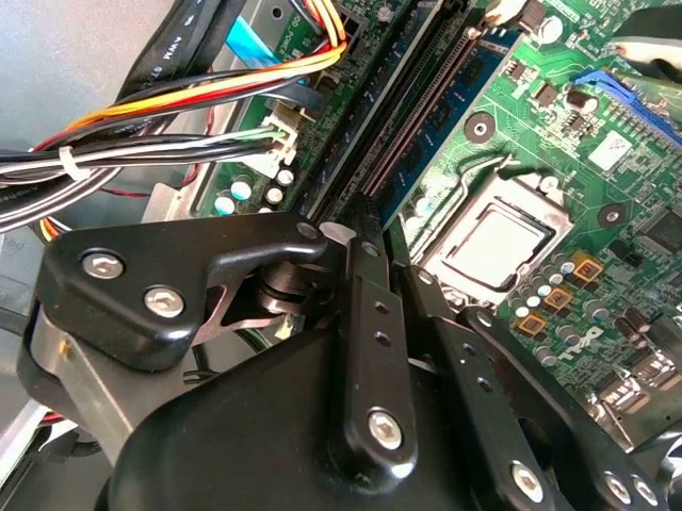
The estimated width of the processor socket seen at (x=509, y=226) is 55 mm.
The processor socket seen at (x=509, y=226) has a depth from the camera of 177 mm.
